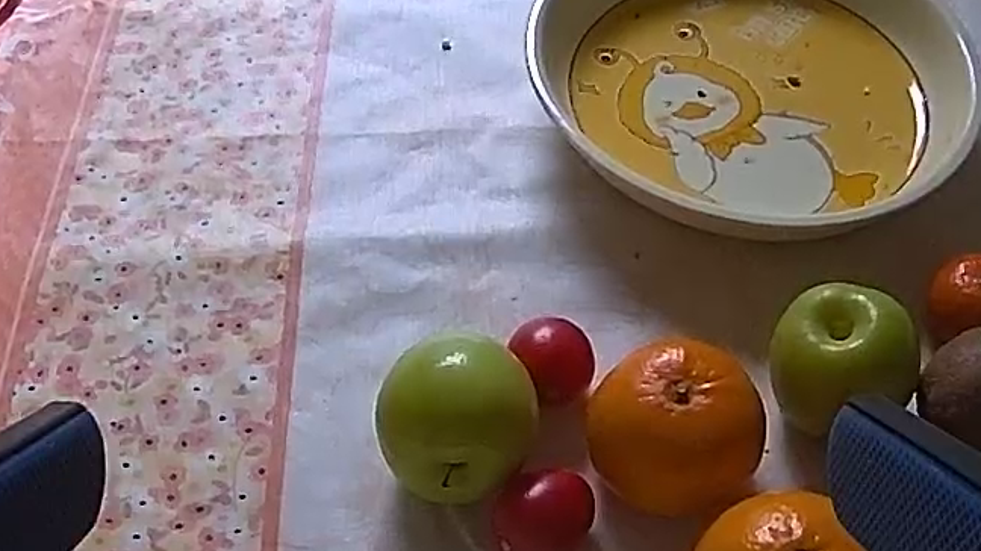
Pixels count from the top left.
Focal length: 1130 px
**If you cut the photo in half but wanted to keep the part of the cloth @ column 209, row 200, which half would you throw away, right or left?**
right

**With 12 o'clock as straight ahead, which is closer to the direction of the cloth @ column 209, row 200 for a viewer in front of the camera looking back at it: 9 o'clock or 3 o'clock?**
3 o'clock

